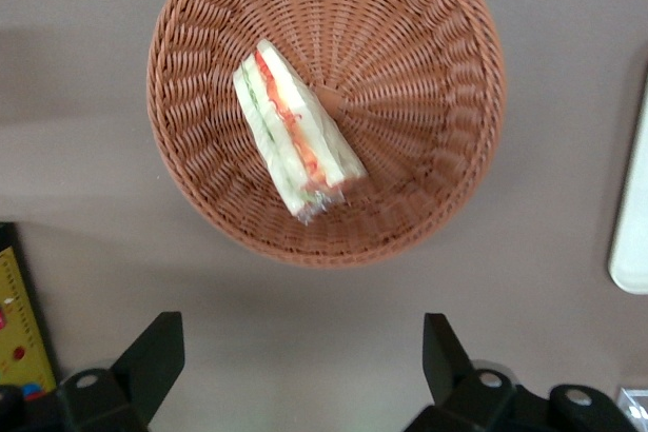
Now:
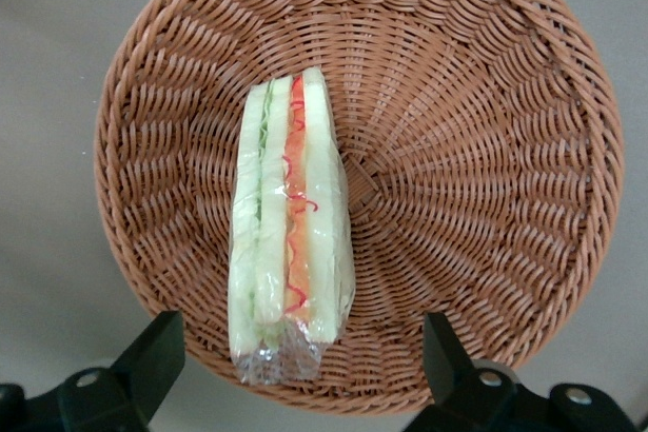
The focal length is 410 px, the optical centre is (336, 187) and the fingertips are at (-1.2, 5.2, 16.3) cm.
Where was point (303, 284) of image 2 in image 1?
[312, 157]
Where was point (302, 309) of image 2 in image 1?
[318, 169]
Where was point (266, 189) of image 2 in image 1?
[268, 122]
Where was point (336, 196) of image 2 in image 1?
[309, 104]
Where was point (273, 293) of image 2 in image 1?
[299, 171]
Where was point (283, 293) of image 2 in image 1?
[303, 167]
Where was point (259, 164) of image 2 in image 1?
[258, 112]
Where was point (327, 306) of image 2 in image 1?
[330, 161]
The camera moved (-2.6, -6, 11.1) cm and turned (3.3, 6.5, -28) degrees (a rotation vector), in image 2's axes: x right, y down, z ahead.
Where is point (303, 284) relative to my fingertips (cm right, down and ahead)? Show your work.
In image 1: (312, 157)
Lens distortion: small
With the camera's turn undone = (312, 157) rotated by (-3.3, -6.5, 28) degrees = (278, 161)
Shift in y = 161 − 284 = -123 px
Pixels from centre = 161 − 187 = -26 px
Depth = (focal length × move down − pixels from centre × move ahead) / shift = (410 × (-6) − (-26) × 11.1) / (-123) = (-2460 − (-288.6)) / (-123) = -2171.4 / (-123) = 17.7 cm
Right of the camera = (x − centre x) × depth / focal length = (303 − 336) × 17.7 / 410 = -1.4 cm
Down from the camera = (y − centre y) × depth / focal length = (284 − 187) × 17.7 / 410 = 4.2 cm
From the fingertips = (right, down, depth) − fingertips = (-1.4, 4.2, 17.7) − (-1.2, 5.2, 16.3) = (-0.2, -1.0, 1.4) cm
If I closed now, would that point be between the fingertips? maybe
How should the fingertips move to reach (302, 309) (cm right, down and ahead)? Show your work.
In image 1: (318, 169)
Lens distortion: small
With the camera's turn undone = (318, 169) rotated by (-3.3, -6.5, 28) degrees = (278, 174)
Shift in y = 174 − 309 = -135 px
Pixels from centre = 174 − 187 = -13 px
Depth = (focal length × move down − pixels from centre × move ahead) / shift = (410 × (-6) − (-13) × 11.1) / (-135) = (-2460 − (-144.3)) / (-135) = -2315.7 / (-135) = 17.2 cm
Right of the camera = (x − centre x) × depth / focal length = (302 − 336) × 17.2 / 410 = -1.4 cm
Down from the camera = (y − centre y) × depth / focal length = (309 − 187) × 17.2 / 410 = 5.1 cm
From the fingertips = (right, down, depth) − fingertips = (-1.4, 5.1, 17.2) − (-1.2, 5.2, 16.3) = (-0.2, -0.1, 0.9) cm
If I closed now, would that point be between the fingertips? maybe
